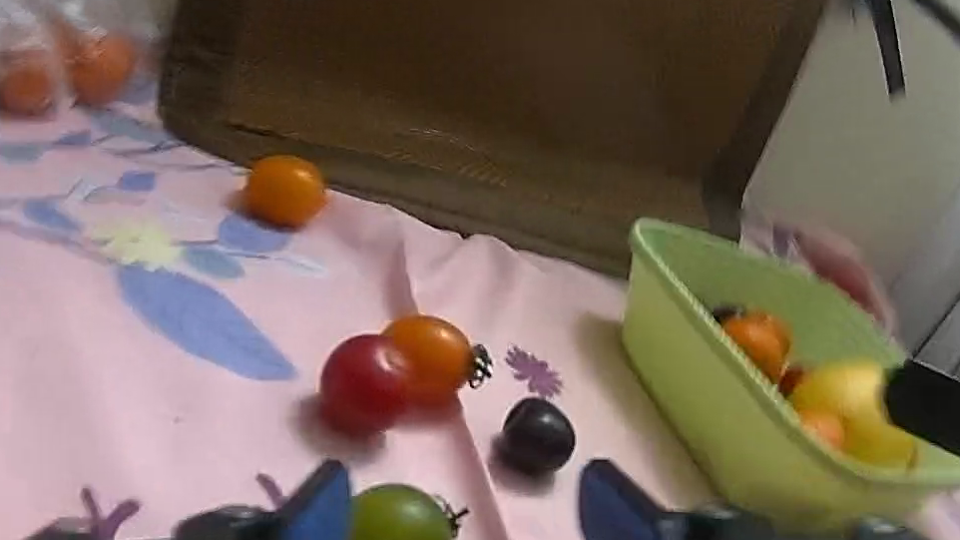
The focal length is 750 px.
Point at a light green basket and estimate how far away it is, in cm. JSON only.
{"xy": [732, 417], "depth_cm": 25.8}
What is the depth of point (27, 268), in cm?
20.8
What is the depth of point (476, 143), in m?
0.421
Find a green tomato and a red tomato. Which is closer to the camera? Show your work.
Green tomato: pixel (399, 539), depth ≈ 15.9 cm
Red tomato: pixel (366, 381), depth ≈ 20.6 cm
Depths: 15.9 < 20.6
Closer: green tomato
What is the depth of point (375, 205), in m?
0.330
